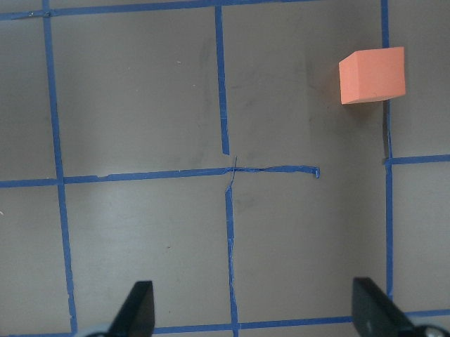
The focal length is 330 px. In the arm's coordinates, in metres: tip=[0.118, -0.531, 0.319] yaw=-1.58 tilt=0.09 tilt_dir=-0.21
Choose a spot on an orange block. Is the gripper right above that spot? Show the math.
Orange block: at (373, 75)
Spot straight below the gripper: (233, 205)
Error right in the image: about 0.178 m
Error up in the image: about 0.169 m
Image right, in the arm's axes = (cos(yaw), sin(yaw)) = (cos(-1.58), sin(-1.58)) = (-0.009, -1.000)
Image up, in the arm's axes = (-sin(yaw), cos(yaw)) = (1.000, -0.009)
Move = error right * image right + error up * image up = 0.178 * (-0.009, -1.000) + 0.169 * (1.000, -0.009) = (0.167, -0.180) m
New position = tip + move = (0.118, -0.531) + (0.167, -0.180) = (0.285, -0.711) m
Length of the move = sqrt(0.167^2 + (-0.180)^2) = 0.246 m
Lined up (within 0.02 m)? 0.246 >= 0.02, so no
